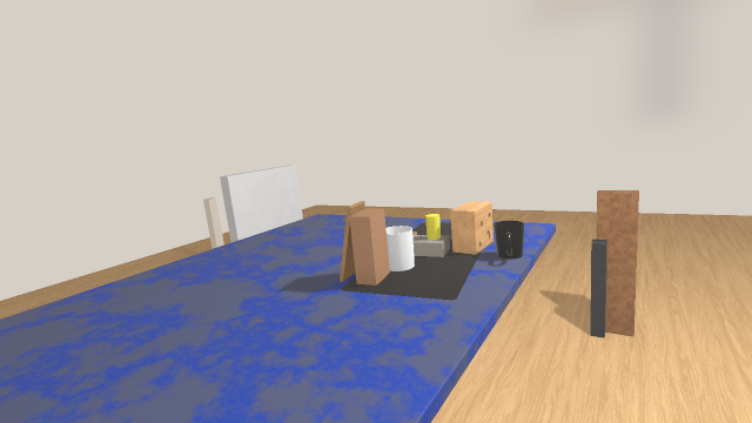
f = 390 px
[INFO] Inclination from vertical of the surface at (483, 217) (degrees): 1
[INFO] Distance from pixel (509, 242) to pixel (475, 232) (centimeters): 11
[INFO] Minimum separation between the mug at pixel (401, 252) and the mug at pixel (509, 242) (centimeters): 21
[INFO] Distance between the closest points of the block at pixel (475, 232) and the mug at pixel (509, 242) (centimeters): 4
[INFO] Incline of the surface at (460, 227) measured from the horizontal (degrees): 90
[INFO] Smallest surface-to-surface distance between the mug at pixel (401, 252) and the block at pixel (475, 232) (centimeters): 13
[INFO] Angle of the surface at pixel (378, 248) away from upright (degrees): 0
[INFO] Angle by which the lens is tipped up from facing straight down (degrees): 79
